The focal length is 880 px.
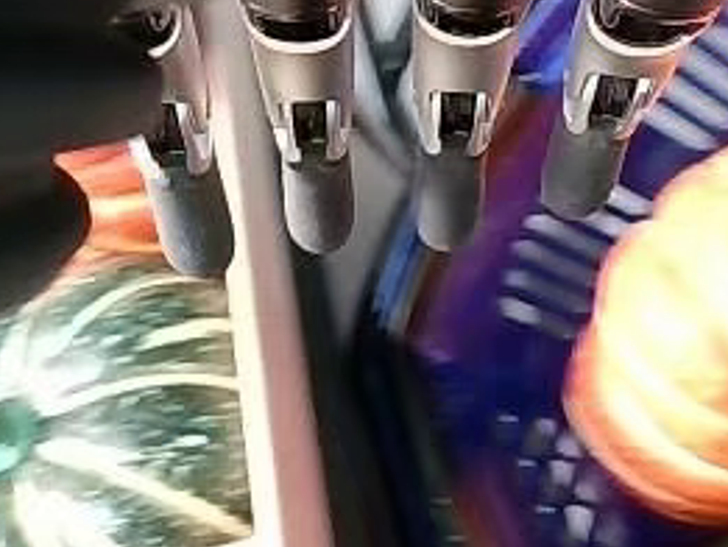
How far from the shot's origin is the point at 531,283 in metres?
0.438

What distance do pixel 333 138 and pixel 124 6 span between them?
112 mm

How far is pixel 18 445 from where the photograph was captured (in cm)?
38.5

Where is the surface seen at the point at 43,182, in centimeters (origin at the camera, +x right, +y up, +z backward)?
(-2.1, 0.6, -6.1)

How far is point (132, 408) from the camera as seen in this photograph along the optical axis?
0.383 m

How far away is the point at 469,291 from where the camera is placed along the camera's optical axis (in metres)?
0.434

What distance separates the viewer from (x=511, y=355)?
0.441 meters

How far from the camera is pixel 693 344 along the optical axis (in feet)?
1.007

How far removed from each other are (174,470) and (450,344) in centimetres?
15.3

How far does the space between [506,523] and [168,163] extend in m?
0.288

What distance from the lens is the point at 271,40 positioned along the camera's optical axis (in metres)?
0.151

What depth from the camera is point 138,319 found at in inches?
16.28

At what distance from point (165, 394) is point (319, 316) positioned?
0.084 m

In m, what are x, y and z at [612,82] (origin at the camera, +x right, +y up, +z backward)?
(0.037, 0.027, -0.136)

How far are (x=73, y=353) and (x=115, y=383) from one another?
0.031 meters

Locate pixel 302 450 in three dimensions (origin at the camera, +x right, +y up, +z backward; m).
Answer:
(-0.026, -0.074, -0.362)

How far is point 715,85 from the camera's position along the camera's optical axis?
37.5 cm
